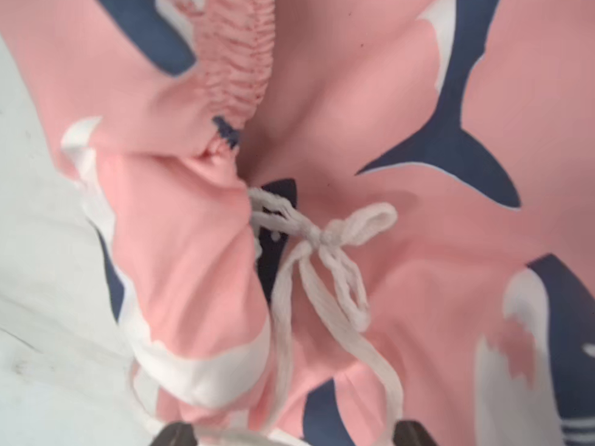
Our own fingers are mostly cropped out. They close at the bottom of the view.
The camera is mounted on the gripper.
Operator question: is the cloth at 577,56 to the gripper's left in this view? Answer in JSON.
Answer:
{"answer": false}
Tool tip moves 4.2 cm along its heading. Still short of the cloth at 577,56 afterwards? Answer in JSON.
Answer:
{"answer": true}
